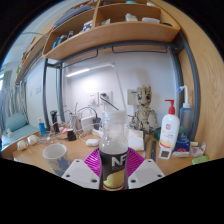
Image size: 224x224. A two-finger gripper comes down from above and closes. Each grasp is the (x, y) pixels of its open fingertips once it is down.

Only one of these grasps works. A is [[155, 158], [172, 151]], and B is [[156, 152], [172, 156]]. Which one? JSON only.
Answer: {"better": "B", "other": "blocked"}

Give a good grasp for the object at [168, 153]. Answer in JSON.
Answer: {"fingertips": [[157, 153], [171, 156]]}

